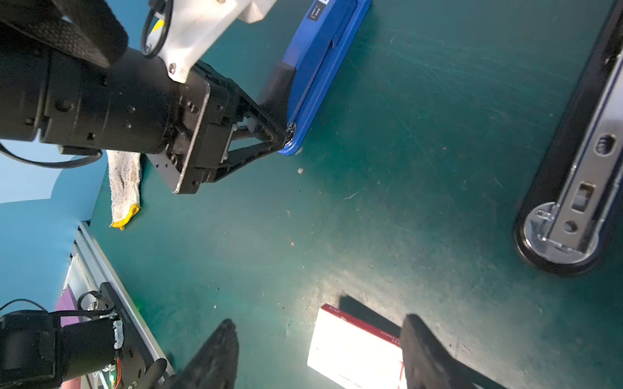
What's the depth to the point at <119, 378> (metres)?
0.387 m

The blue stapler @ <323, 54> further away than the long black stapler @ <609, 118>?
Yes

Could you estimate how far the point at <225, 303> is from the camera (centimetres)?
30.1 cm

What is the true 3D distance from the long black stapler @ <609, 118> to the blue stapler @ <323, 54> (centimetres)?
17.8 cm

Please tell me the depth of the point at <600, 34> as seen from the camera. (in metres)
0.143 m

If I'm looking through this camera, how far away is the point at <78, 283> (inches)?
22.2 in

